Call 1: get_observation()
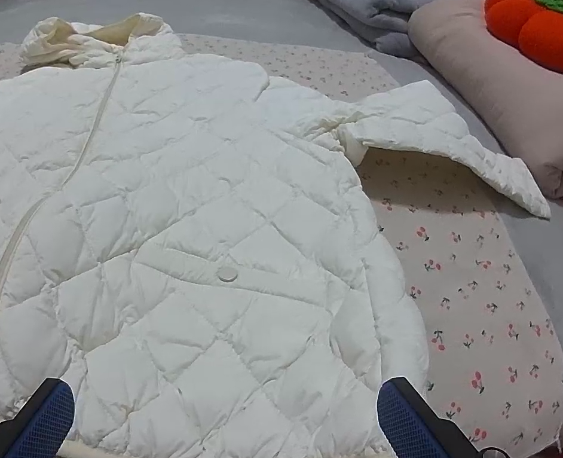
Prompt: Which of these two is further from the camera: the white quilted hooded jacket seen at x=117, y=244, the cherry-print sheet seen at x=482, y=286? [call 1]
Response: The cherry-print sheet

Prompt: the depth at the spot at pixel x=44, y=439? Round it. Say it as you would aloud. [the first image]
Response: Seven centimetres

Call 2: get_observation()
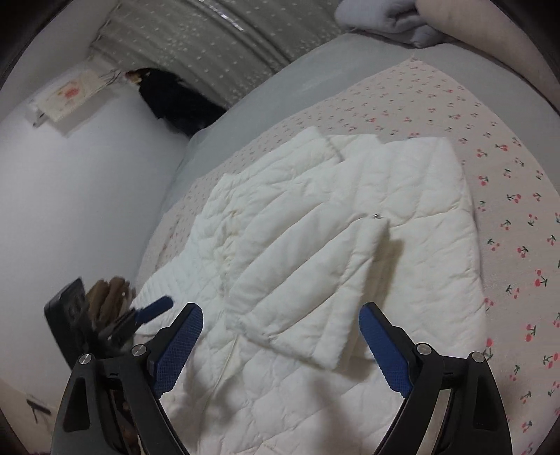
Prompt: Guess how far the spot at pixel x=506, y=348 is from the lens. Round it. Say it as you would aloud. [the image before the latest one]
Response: Twenty-six centimetres

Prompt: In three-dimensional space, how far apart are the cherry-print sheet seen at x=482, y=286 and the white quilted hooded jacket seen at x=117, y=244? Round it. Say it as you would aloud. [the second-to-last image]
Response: Thirty-two centimetres

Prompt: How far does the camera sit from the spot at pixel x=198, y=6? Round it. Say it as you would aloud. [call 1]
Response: Eighty-four centimetres

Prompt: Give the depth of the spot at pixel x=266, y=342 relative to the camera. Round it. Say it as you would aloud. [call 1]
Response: Twenty centimetres

